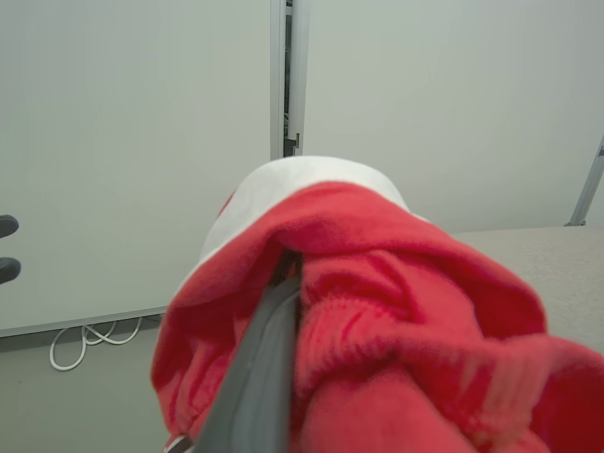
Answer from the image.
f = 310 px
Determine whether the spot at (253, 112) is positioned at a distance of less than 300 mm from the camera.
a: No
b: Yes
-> a
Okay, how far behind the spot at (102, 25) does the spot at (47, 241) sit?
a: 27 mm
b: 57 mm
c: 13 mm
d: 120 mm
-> d
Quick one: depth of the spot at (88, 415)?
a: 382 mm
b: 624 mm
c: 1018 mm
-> b
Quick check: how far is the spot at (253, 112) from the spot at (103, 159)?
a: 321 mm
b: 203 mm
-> a
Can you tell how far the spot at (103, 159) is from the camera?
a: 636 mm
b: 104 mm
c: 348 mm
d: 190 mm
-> a
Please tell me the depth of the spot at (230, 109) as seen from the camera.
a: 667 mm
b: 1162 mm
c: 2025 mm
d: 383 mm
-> a
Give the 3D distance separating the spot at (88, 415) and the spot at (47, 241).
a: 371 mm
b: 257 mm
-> a
